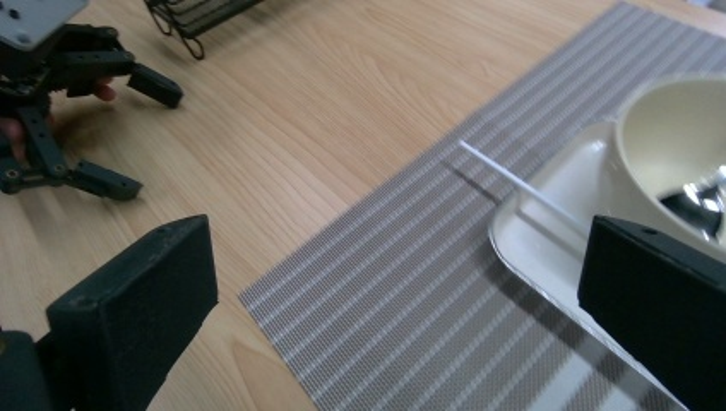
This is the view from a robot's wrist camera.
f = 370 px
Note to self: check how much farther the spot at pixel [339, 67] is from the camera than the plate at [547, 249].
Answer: Roughly 4.4 in.
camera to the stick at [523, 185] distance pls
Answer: I'd estimate 9.0 in.
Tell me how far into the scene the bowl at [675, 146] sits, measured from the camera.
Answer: 9.1 in from the camera.
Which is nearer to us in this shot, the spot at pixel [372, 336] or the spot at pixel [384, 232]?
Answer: It looks like the spot at pixel [372, 336] is nearer.
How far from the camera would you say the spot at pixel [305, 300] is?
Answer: Somewhere near 8.8 in.
